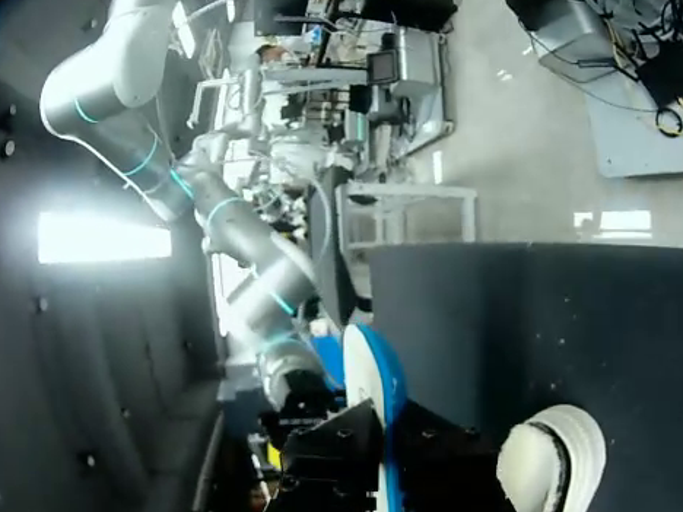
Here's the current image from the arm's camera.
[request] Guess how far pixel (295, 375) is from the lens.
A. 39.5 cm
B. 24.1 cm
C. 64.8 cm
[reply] A.
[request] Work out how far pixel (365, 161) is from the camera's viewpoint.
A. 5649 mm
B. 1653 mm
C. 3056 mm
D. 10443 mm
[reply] C.
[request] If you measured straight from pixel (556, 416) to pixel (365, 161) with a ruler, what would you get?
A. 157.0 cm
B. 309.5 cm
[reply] B.
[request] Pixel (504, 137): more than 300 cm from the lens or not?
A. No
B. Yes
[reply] A.
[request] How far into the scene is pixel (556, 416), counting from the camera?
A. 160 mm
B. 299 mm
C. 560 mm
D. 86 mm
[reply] A.
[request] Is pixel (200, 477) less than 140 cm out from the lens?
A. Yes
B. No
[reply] B.
